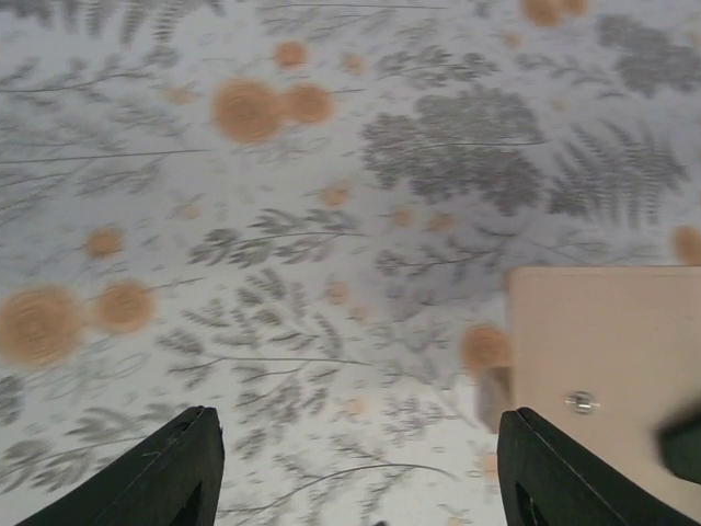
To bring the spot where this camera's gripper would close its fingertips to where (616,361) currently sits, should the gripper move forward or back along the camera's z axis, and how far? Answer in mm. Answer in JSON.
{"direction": "forward", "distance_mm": 76}

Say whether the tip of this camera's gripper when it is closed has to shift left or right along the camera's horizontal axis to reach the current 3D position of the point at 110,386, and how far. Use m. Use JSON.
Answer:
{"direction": "left", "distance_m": 0.126}

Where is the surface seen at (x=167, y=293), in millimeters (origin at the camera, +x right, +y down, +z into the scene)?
(-102, 17, 263)

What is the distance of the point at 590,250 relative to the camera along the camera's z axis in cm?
35.2

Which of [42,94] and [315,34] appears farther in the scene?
[315,34]

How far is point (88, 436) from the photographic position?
23.5cm

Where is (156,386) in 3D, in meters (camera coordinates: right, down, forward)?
(-0.102, 0.065, 0.250)

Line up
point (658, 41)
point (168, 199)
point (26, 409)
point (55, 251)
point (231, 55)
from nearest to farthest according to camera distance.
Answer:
point (26, 409)
point (55, 251)
point (168, 199)
point (231, 55)
point (658, 41)

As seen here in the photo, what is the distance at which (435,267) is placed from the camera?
313 millimetres

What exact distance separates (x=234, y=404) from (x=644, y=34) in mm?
481

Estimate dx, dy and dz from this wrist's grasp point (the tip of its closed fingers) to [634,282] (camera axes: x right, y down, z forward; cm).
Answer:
(9.8, -2.7, 7.1)

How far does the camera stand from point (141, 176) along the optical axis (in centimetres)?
27.6

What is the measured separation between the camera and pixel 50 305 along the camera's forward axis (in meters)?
0.246

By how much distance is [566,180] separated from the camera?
364 mm

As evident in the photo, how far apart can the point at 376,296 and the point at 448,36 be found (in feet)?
0.721

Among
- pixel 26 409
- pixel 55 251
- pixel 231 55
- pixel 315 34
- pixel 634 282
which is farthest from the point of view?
pixel 315 34

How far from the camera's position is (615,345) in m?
0.171

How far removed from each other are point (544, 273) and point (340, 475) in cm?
16.3

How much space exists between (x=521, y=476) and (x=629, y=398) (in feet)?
0.372

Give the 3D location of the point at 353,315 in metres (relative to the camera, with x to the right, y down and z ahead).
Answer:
(0.002, 0.032, 0.289)

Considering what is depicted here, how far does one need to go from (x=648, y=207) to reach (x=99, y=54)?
41.6 cm

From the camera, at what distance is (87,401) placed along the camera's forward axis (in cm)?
23.9

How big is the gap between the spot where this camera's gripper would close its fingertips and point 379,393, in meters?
0.192

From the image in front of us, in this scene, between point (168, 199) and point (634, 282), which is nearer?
point (634, 282)

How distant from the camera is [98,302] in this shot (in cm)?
25.2

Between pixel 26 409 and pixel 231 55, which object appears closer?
pixel 26 409

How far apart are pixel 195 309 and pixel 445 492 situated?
0.587 feet
